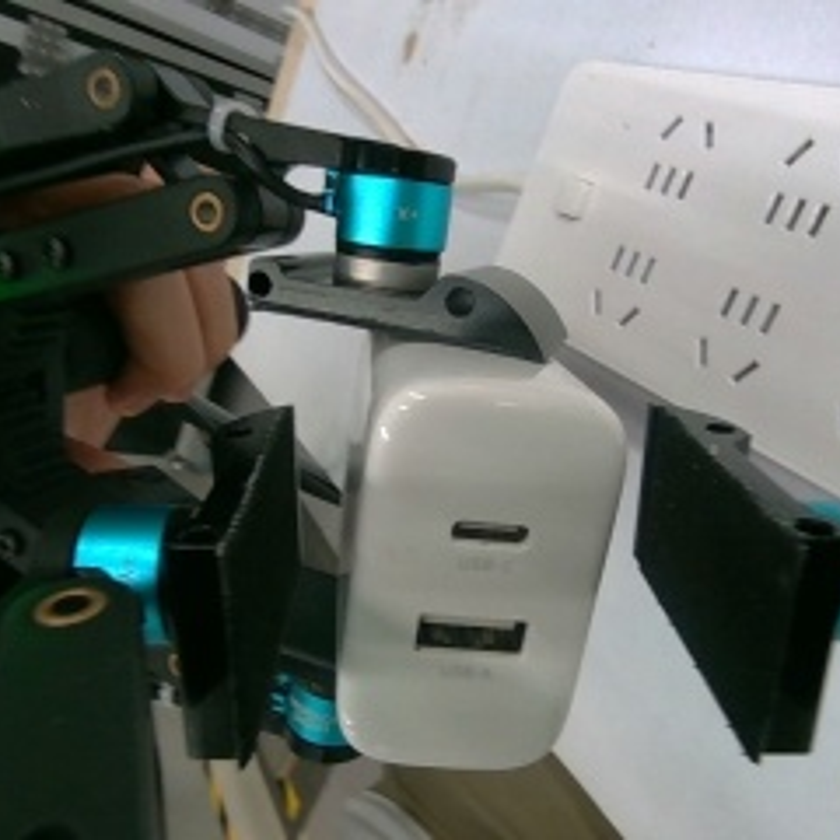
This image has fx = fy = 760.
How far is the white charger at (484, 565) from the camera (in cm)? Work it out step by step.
True size ~ 2.3 cm
Edge pixels: (347, 541), (595, 586)
Apparent size = sqrt((595 - 347)**2 + (586 - 541)**2) = 252 px
Distance from the camera = focal length * true size / apparent size = 760 * 2.3 / 252 = 6.9 cm
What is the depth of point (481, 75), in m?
0.343
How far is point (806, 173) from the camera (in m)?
0.184
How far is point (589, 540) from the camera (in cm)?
6.6
